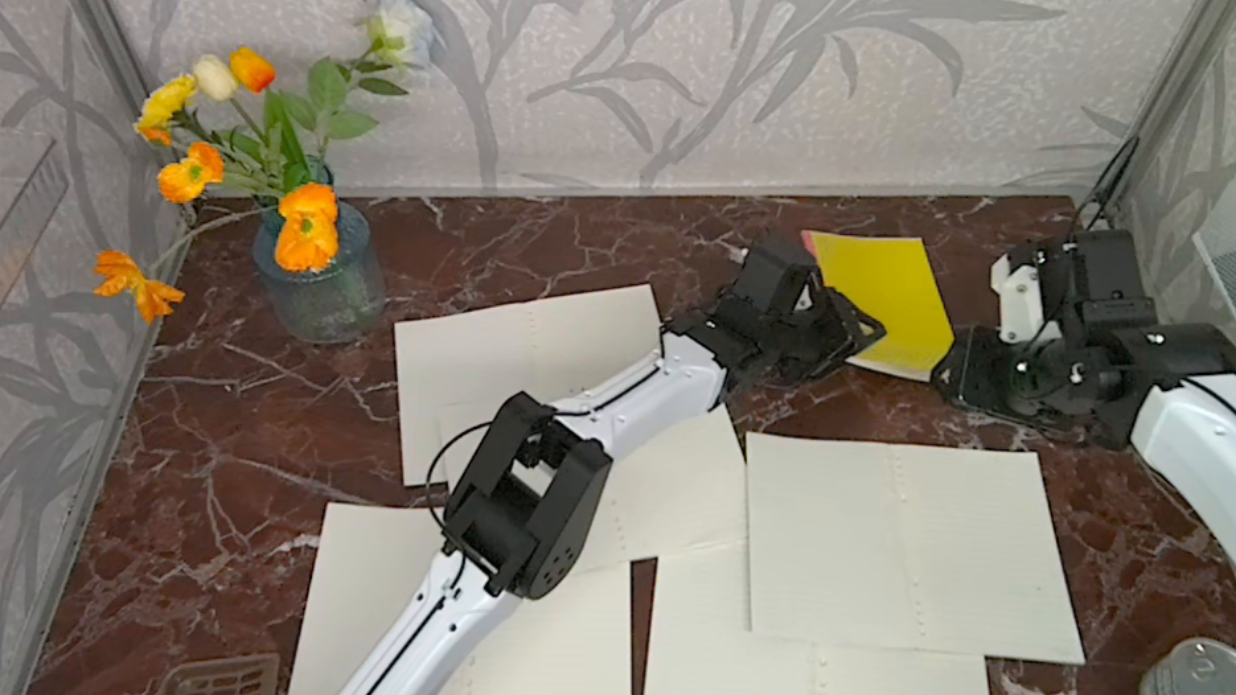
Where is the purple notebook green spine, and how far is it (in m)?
(922, 547), 0.929 m
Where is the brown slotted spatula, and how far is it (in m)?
(253, 683), 0.847 m
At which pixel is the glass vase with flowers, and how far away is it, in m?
(242, 136), 0.959 m
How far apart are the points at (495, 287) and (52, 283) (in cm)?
46.0
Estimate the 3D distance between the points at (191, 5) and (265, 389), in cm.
42.6
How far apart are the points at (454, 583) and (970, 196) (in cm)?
86.0
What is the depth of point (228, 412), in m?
1.036
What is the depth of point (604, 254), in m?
1.178
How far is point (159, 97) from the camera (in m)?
0.914
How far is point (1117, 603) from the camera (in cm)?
90.5
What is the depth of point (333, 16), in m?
1.074
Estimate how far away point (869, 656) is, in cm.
86.7
